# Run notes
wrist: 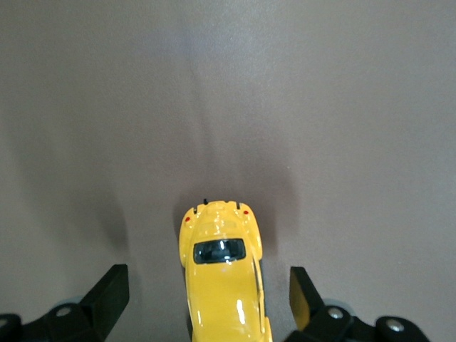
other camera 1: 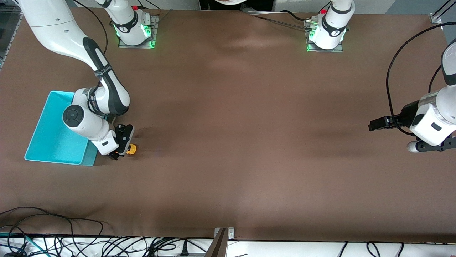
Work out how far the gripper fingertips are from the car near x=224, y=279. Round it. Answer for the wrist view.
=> 0.03 metres
